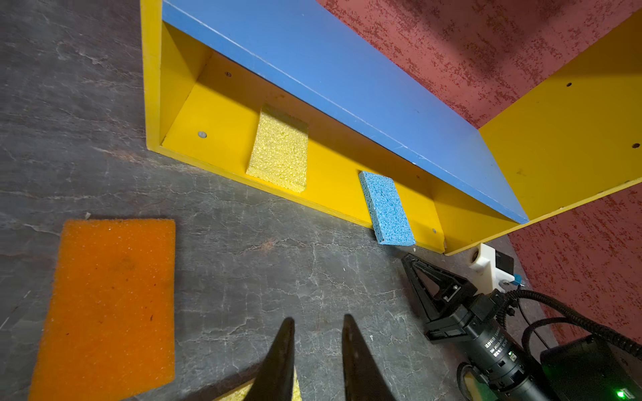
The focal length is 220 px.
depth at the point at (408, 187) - 46.7 cm.
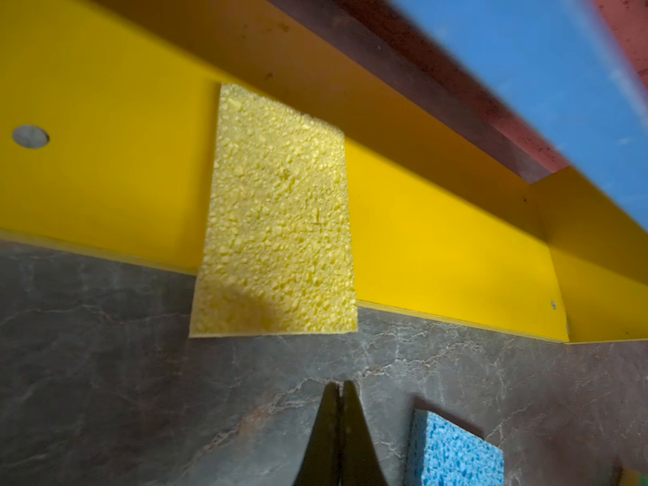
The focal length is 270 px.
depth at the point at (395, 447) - 16.1 cm.
